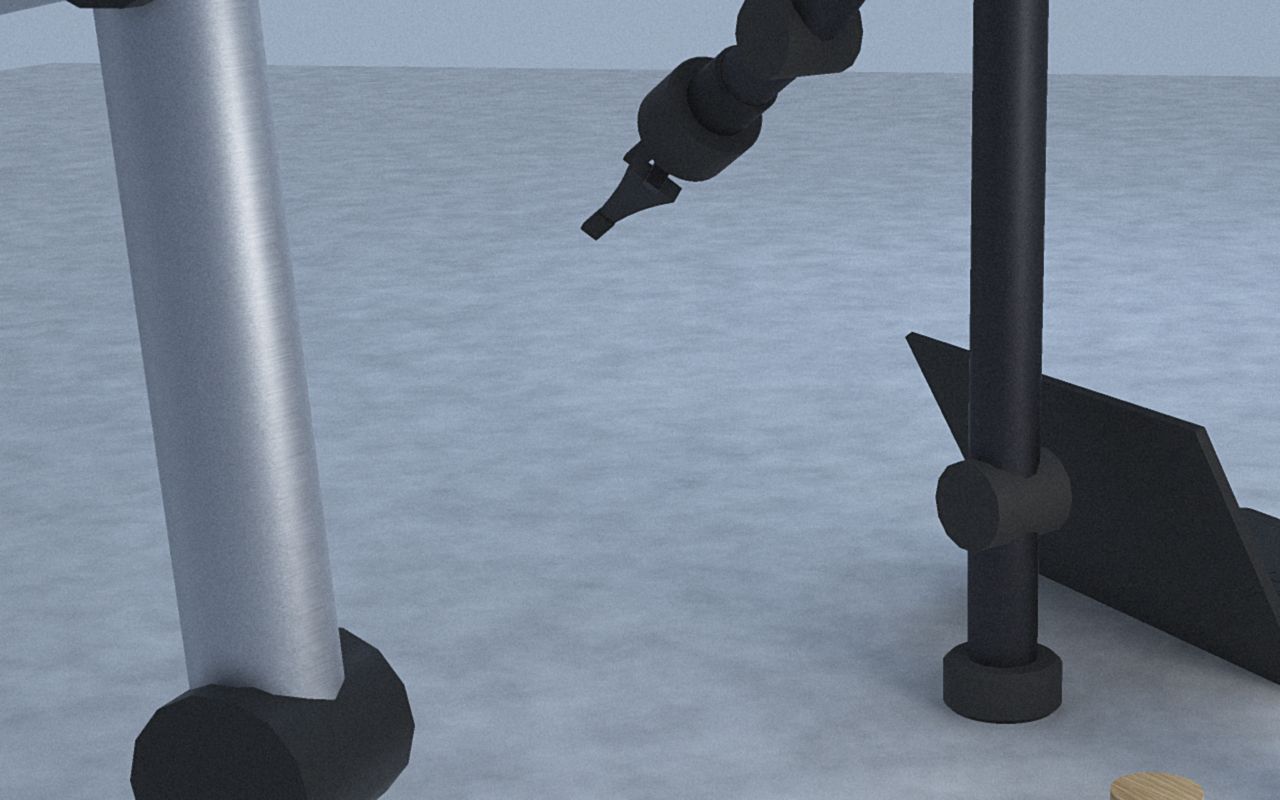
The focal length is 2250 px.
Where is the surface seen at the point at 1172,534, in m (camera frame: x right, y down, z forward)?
(0.369, 0.093, 1.562)

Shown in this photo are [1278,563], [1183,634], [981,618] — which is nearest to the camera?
[981,618]

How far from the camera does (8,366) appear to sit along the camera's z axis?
270.8 cm

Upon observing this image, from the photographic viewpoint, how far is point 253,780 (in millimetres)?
1099

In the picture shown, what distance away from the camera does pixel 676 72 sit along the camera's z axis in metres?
1.680

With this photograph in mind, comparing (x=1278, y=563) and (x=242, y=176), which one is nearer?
(x=242, y=176)

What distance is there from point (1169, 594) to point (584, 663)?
1.399ft

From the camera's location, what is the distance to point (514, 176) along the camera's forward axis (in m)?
4.199

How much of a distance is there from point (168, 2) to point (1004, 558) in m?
0.705

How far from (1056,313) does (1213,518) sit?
52.86 inches

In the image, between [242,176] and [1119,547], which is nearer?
[242,176]

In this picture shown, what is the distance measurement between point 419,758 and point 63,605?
467 millimetres

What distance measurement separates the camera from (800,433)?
2275 millimetres

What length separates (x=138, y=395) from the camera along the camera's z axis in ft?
8.318

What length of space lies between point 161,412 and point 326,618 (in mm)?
133

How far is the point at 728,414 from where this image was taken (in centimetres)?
236.2

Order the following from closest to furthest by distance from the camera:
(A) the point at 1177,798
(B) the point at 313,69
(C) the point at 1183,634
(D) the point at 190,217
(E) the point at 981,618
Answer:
(D) the point at 190,217 < (A) the point at 1177,798 < (E) the point at 981,618 < (C) the point at 1183,634 < (B) the point at 313,69

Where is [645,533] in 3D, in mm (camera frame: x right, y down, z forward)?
(5, 116, 1956)

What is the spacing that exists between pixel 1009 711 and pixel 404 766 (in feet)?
1.577

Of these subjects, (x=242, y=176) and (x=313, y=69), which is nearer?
(x=242, y=176)

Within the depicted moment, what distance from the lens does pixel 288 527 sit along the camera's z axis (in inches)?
43.46

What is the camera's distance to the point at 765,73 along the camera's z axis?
157.5cm

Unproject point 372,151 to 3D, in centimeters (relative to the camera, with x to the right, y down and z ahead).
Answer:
(-55.0, -51.1, 463.5)
